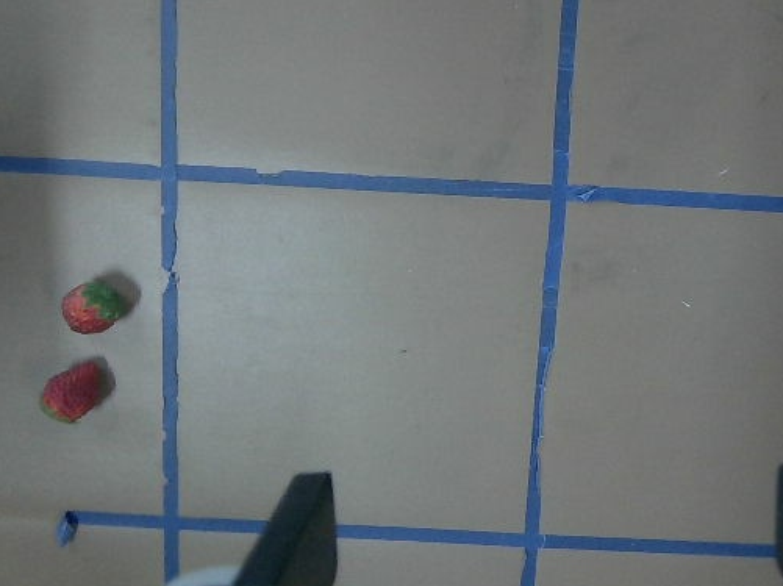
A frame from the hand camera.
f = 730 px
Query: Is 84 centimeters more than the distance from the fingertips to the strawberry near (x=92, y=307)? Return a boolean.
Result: True
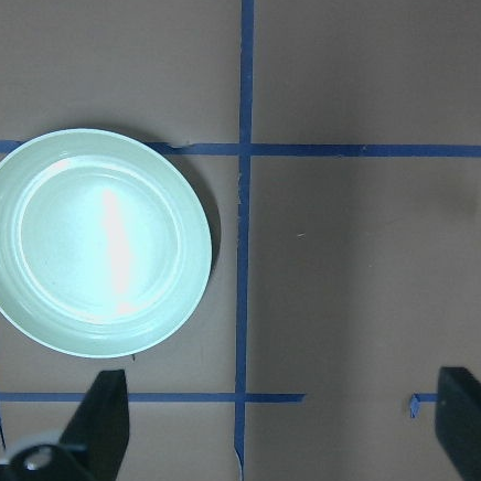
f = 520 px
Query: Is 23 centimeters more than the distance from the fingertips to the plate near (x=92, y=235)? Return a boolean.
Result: False
